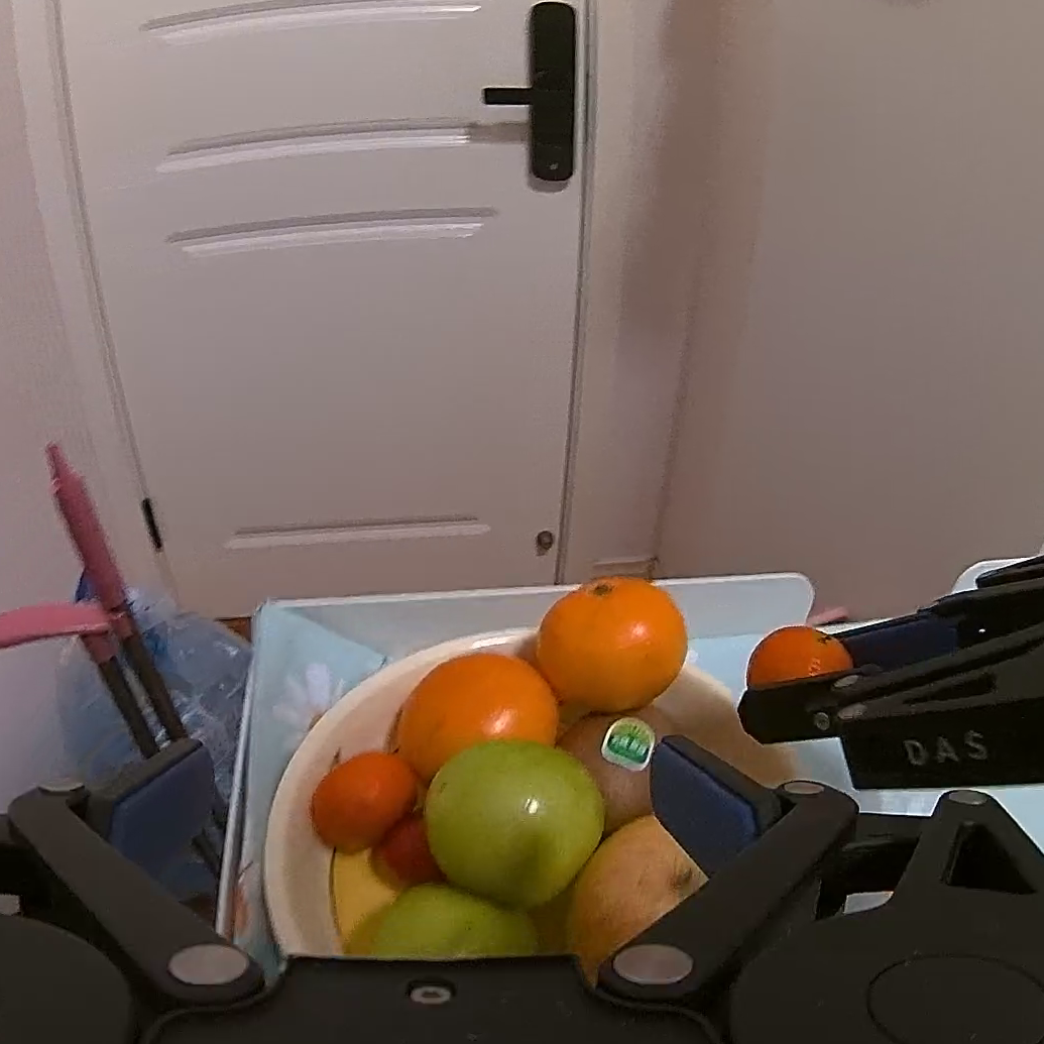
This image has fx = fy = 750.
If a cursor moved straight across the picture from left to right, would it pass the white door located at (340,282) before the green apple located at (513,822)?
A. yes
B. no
A
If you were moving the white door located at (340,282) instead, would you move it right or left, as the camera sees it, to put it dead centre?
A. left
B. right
B
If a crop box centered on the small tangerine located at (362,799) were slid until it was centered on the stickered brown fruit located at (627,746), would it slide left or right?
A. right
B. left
A
